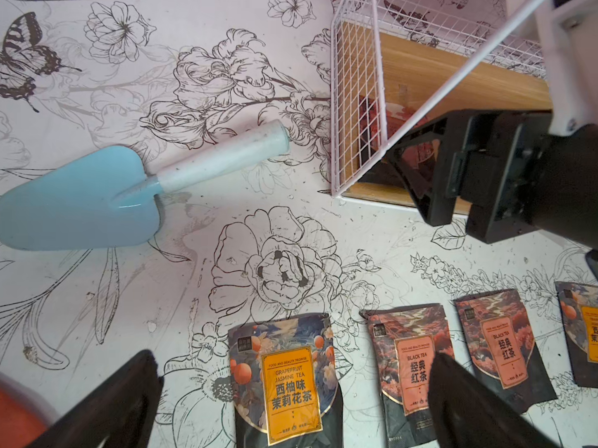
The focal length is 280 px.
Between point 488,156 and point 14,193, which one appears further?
point 14,193

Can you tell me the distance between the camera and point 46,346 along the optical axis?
172 millimetres

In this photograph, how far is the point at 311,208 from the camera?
0.790 ft

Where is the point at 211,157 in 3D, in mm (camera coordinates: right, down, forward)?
(-65, -46, 203)

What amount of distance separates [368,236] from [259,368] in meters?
0.132

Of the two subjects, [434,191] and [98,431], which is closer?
[98,431]

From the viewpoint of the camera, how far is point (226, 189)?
22.5cm

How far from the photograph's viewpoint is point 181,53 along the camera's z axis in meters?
0.244

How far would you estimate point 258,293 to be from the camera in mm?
212

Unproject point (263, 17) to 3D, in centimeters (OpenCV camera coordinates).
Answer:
(-3.7, -20.2, 27.9)

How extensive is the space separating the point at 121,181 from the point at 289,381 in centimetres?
18.0

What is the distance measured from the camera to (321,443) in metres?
0.193

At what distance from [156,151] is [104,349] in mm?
136

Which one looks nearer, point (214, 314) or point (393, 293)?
point (214, 314)

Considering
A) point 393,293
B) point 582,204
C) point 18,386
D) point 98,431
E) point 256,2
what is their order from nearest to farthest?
point 98,431 < point 582,204 < point 18,386 < point 393,293 < point 256,2

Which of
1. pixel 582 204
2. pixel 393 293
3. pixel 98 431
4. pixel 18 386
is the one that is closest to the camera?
pixel 98 431

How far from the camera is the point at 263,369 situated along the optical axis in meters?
0.195

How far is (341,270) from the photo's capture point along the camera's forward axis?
0.768 feet

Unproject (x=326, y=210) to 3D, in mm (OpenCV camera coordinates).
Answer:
(23, -12, 244)

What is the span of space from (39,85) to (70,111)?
0.100 feet

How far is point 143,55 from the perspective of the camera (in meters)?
0.235

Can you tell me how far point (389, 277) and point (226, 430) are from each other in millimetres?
161
